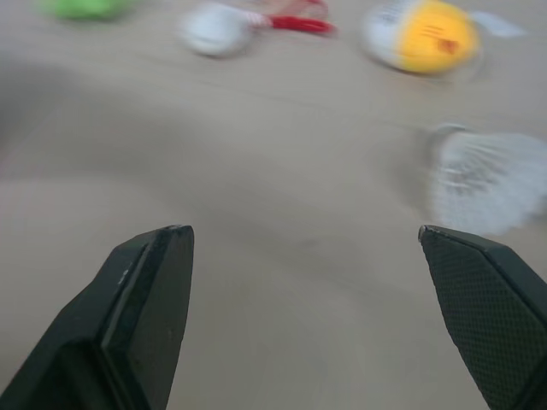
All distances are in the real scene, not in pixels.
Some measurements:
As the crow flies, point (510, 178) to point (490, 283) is 0.187 m.
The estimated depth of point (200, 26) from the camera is 0.341 m.
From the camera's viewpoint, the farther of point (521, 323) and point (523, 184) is point (523, 184).
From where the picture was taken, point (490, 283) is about 0.069 m away.
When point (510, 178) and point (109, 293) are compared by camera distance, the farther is point (510, 178).
